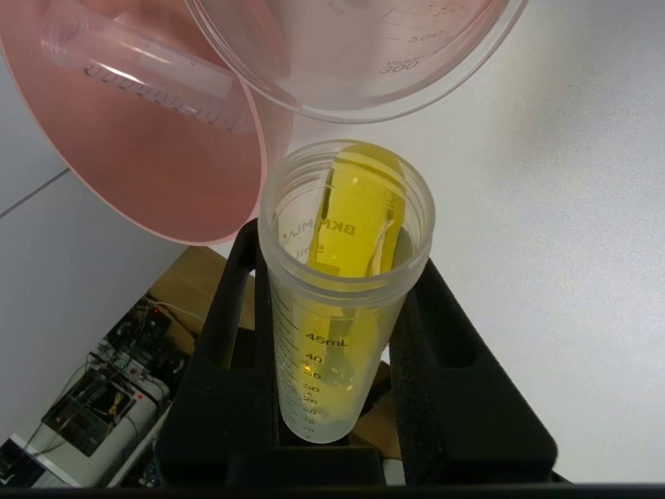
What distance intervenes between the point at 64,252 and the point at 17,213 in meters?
0.105

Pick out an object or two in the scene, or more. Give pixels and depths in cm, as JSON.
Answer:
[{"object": "emptied tube", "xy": [140, 66], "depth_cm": 20.8}]

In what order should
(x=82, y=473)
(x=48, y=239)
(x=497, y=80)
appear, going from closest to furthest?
(x=497, y=80) → (x=48, y=239) → (x=82, y=473)

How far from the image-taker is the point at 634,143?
0.627ft

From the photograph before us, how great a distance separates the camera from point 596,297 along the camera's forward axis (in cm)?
24.8

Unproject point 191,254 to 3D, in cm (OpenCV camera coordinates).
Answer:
(-62.9, 2.0, 193.6)

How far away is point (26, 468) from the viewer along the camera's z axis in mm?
2238

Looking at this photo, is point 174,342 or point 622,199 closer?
point 622,199

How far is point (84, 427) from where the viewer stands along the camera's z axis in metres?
2.226

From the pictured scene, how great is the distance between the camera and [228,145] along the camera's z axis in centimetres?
25.9

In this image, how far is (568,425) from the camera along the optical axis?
32.7cm

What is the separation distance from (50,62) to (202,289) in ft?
6.441

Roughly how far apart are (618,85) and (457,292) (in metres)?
0.144

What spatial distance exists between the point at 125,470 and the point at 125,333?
28.36 inches

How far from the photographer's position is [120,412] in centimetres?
230.2

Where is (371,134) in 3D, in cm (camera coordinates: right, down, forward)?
(2.0, -6.1, 24.0)

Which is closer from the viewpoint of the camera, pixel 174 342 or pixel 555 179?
pixel 555 179

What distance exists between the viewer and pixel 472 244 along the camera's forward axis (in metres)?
0.259
